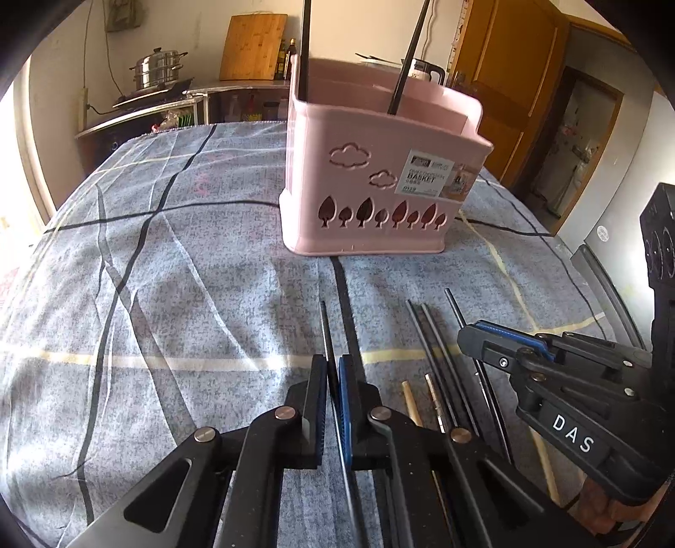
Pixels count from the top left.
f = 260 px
Estimate the real-world distance between the blue checked tablecloth at column 169, row 274 and the point at column 216, row 118. Answer in a sentence.

A string stretched from the blue checked tablecloth at column 169, row 274 to the point at column 216, row 118 would measure 1.274 m.

Identify the one closer to the camera: the point at column 492, row 226 or the pink chopstick basket at column 380, row 190. Answer in a sentence.

For the point at column 492, row 226 versus the pink chopstick basket at column 380, row 190, closer to the camera is the pink chopstick basket at column 380, row 190.

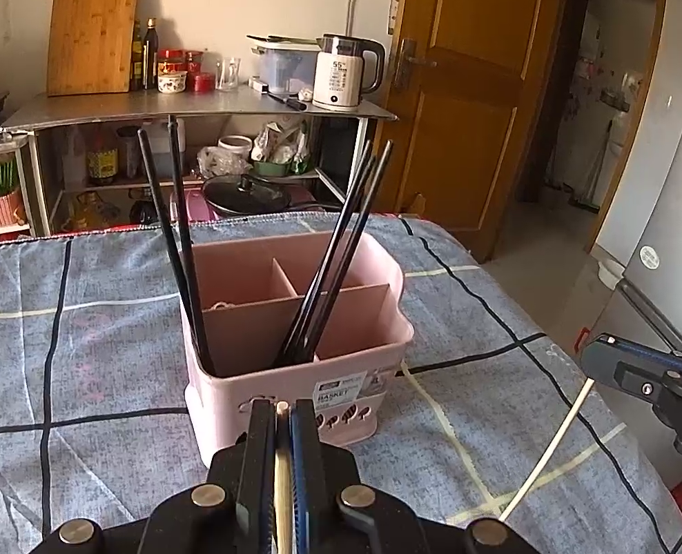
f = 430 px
Estimate the real-world distance between the pink utensil basket at column 245, row 339 and the blue plaid cloth at column 28, row 372. Answer in a sentence.

A string stretched from the pink utensil basket at column 245, row 339 to the blue plaid cloth at column 28, row 372 would measure 0.225 m.

Identify the one closer to the camera: the pink utensil basket at column 245, row 339 or the point at column 509, row 202. Answer in a sentence.

For the pink utensil basket at column 245, row 339 versus the point at column 509, row 202, closer to the camera is the pink utensil basket at column 245, row 339.

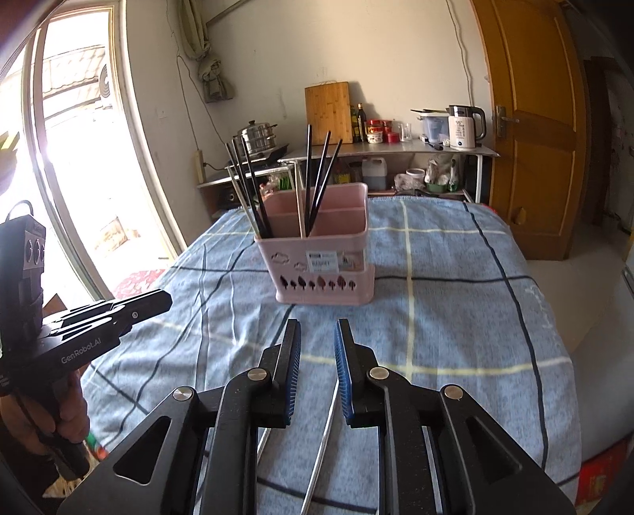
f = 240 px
Estimate the real-world distance between the pink utensil holder at column 321, row 257 and the point at column 259, row 85. Answer in a sentence.

A string stretched from the pink utensil holder at column 321, row 257 to the point at column 259, row 85 would measure 1.760 m.

Identify the one closer to the camera: the point at column 168, row 122 or the pink utensil holder at column 321, row 257. Answer in a sentence.

For the point at column 168, row 122 versus the pink utensil holder at column 321, row 257, closer to the camera is the pink utensil holder at column 321, row 257.

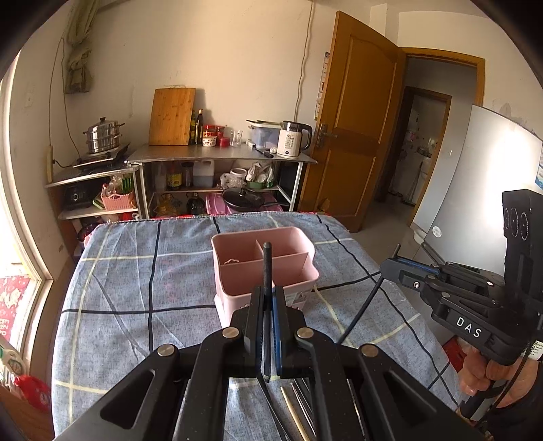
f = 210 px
Estimate the real-world distance between the point at column 212, row 327 and the blue checked tablecloth at column 118, row 288. Answer in a sentence.

A string stretched from the point at column 212, row 327 to the blue checked tablecloth at column 118, row 288 would measure 0.212 m.

Identify the one closer to the camera: the point at column 429, row 177 or the point at column 442, row 222. Answer in a sentence.

For the point at column 429, row 177 versus the point at column 442, row 222, closer to the camera is the point at column 442, row 222.

